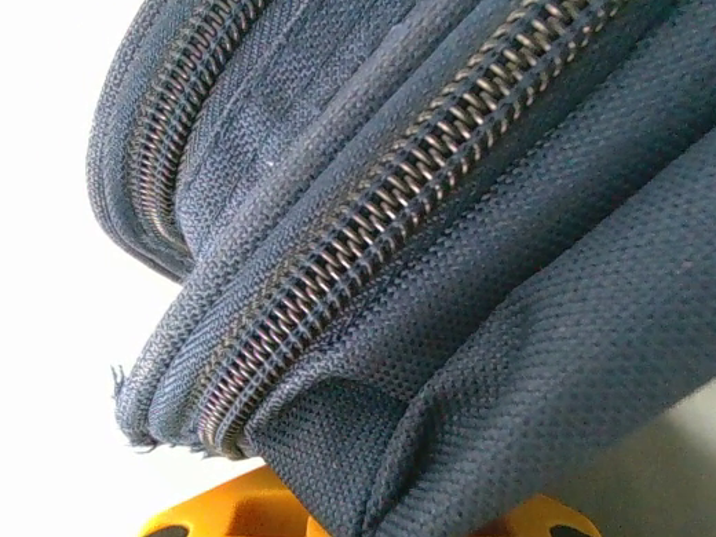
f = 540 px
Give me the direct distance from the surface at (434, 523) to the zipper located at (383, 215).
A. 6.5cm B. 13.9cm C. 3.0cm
C
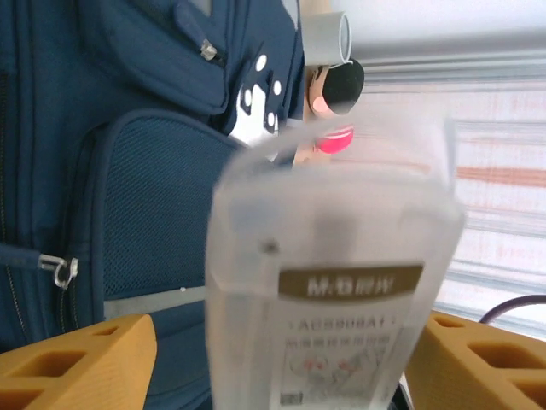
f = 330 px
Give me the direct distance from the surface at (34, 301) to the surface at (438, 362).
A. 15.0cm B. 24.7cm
A
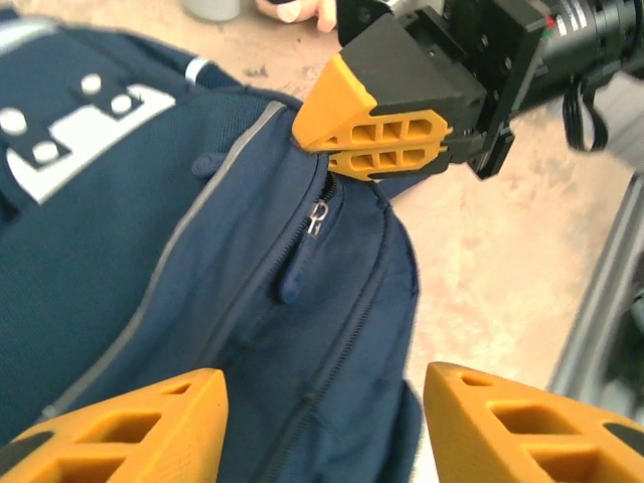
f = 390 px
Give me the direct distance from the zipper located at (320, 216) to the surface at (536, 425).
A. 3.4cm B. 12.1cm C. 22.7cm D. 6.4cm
B
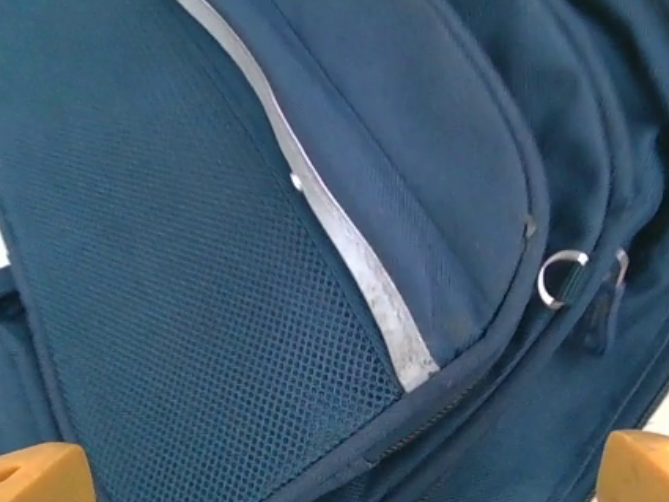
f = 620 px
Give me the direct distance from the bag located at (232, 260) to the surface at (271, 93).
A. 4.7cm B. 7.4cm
A
